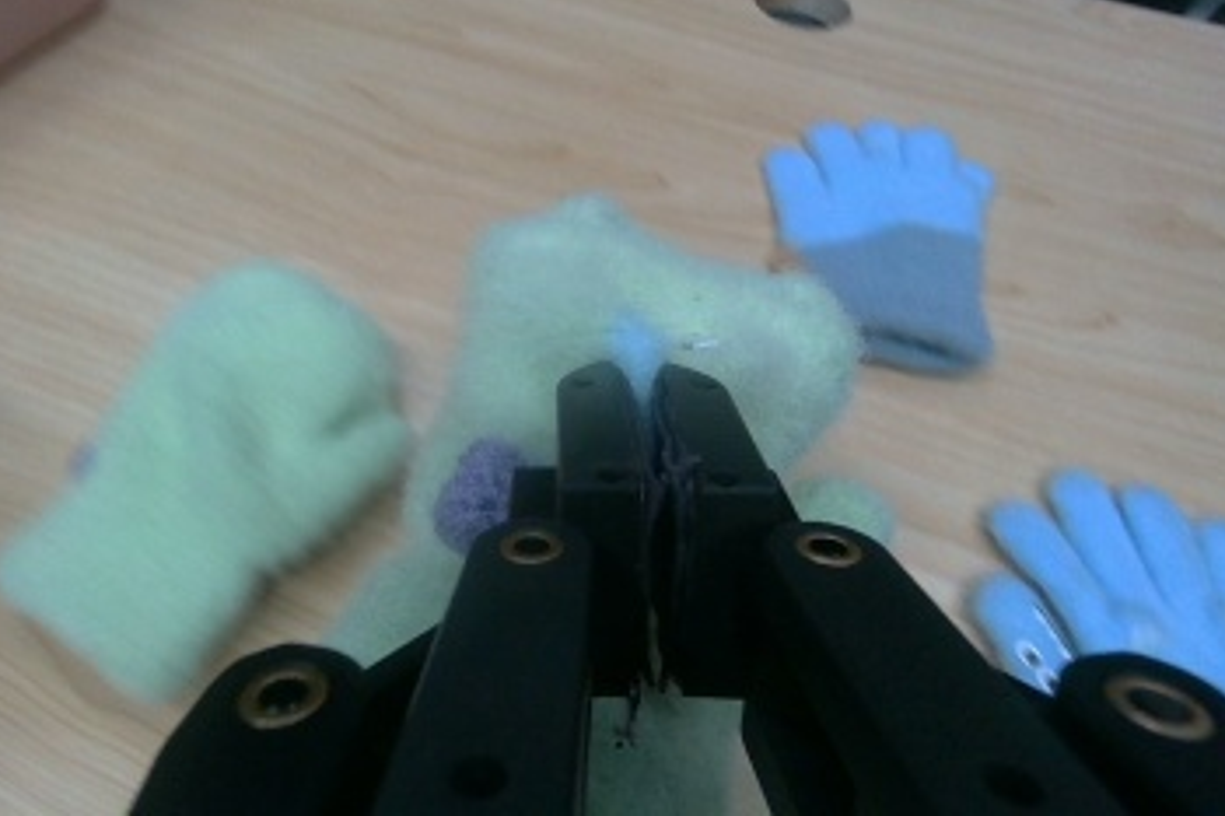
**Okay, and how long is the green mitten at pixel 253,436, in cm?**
Probably 10.3 cm.

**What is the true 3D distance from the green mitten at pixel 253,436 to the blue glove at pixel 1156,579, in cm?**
About 24.1 cm.

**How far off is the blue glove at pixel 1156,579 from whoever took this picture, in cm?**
20.2 cm.

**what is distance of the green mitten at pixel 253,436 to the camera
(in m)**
It's about 0.194 m away.

